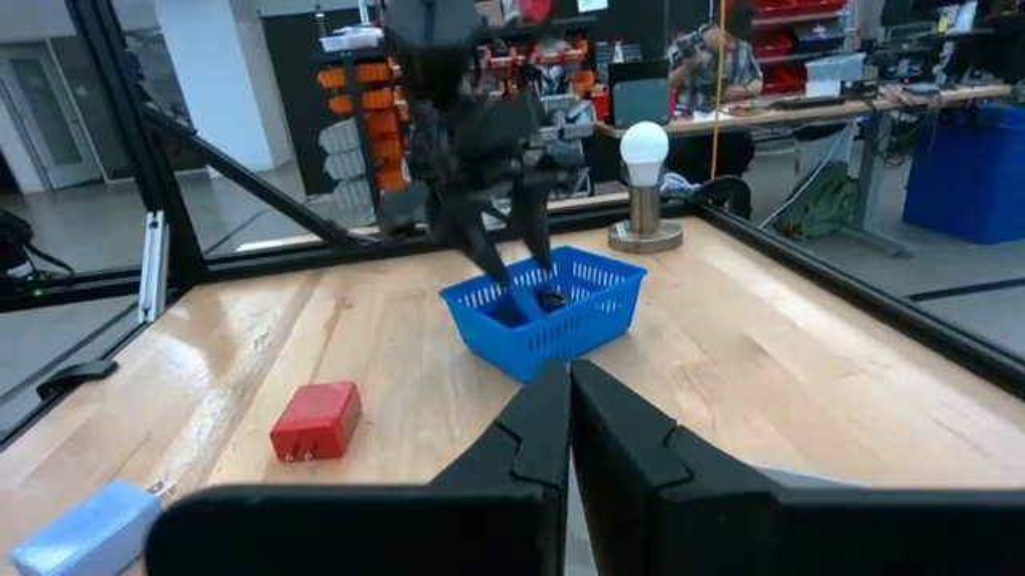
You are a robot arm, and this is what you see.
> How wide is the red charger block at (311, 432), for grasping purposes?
5.7 centimetres
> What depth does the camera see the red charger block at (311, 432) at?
34.0 centimetres
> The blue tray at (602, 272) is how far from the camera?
48.8 centimetres
